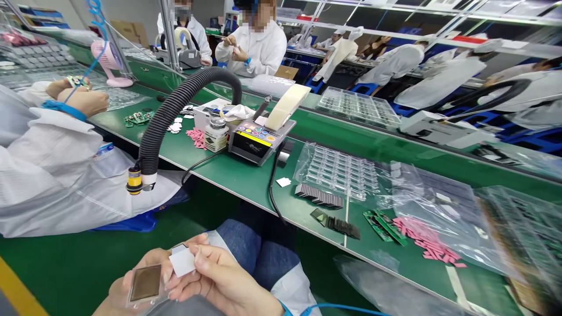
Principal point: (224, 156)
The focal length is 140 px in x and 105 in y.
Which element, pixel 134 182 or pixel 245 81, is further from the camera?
pixel 245 81

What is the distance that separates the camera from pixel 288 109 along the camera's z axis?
0.823 ft

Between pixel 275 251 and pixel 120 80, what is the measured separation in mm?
1061

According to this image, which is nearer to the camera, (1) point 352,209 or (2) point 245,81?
(1) point 352,209

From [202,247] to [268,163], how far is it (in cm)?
30.0

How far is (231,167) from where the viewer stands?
38.8 centimetres

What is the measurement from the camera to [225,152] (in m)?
0.412

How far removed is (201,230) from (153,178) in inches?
33.69

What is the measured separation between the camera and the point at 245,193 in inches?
13.43

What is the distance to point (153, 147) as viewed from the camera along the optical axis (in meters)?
0.211

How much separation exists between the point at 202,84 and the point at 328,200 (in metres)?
0.406

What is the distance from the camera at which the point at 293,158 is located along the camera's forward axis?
16.80 inches

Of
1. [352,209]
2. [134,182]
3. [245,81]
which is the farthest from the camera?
[245,81]

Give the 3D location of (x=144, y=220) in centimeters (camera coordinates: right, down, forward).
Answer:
(-46.0, 49.3, 79.8)

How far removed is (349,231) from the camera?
29.2cm

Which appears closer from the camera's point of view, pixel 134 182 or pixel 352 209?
pixel 134 182

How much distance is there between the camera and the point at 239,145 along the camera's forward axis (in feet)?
1.160

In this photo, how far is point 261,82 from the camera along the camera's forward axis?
0.772 metres

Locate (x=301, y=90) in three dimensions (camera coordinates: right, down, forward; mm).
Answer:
(139, -158, 249)

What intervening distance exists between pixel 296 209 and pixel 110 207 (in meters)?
0.525

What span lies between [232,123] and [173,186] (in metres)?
0.358

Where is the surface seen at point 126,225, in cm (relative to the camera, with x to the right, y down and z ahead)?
(-53.6, 50.5, 75.5)

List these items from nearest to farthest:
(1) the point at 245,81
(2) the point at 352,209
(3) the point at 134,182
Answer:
(3) the point at 134,182, (2) the point at 352,209, (1) the point at 245,81
